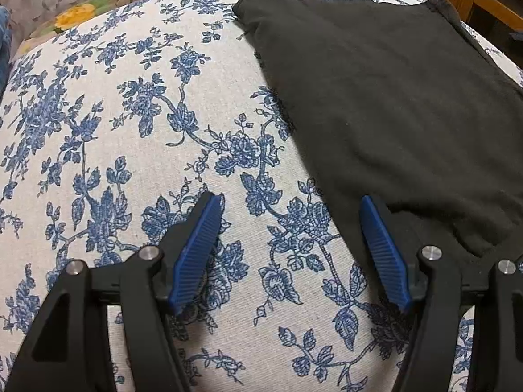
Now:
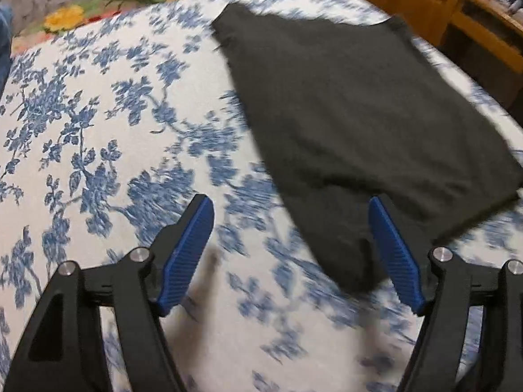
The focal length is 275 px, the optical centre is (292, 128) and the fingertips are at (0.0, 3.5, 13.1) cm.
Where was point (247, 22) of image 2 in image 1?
[275, 4]
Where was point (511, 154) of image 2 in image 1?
out of view
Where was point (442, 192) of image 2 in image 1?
[512, 202]
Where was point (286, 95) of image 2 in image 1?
[330, 91]
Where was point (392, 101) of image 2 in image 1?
[446, 95]
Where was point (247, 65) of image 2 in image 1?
[279, 54]
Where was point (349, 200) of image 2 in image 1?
[418, 224]
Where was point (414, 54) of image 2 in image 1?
[461, 38]
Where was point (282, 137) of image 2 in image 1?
[333, 145]
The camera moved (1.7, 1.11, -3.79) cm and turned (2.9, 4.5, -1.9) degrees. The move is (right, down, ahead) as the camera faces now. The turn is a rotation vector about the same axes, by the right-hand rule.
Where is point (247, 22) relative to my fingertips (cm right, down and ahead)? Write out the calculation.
Same point in image 1: (275, 4)
Lens distortion: too large to triangulate
Depth ≈ 26.9 cm
Right of the camera ≈ -4.7 cm
Down from the camera ≈ -11.0 cm
From the fingertips = (right, down, depth) - fingertips = (-4.7, -11.0, 26.9) - (0.0, 3.5, 13.1) = (-4.7, -14.5, 13.8) cm
Would the fingertips close on that exact spot? no
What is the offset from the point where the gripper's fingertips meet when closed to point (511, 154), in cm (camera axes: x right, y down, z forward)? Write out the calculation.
Same point in image 1: out of view, so can't triangulate
Depth ≈ 19.8 cm
Right of the camera ≈ 20.8 cm
Down from the camera ≈ 2.4 cm
From the fingertips = (right, down, depth) - fingertips = (20.8, 2.4, 19.8) - (0.0, 3.5, 13.1) = (20.8, -1.1, 6.7) cm
Would the fingertips close on that exact spot? no
